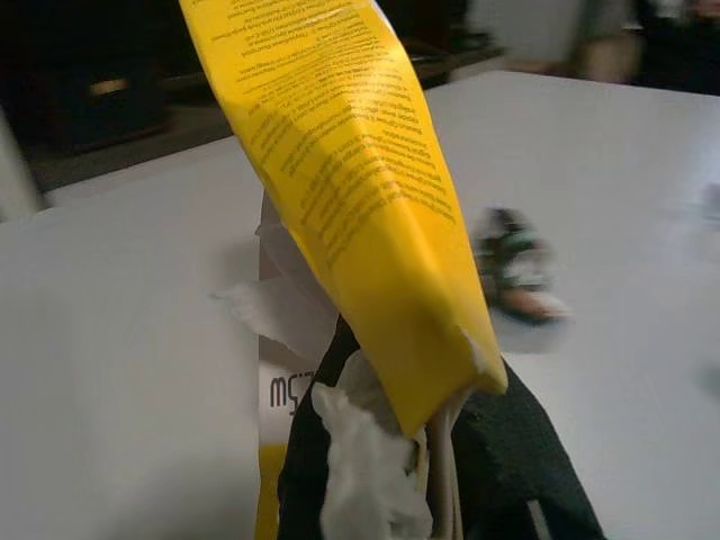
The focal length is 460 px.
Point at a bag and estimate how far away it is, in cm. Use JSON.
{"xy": [349, 192], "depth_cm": 7.1}
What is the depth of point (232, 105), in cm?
8.9
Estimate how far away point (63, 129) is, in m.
0.81
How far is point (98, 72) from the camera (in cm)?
81.0
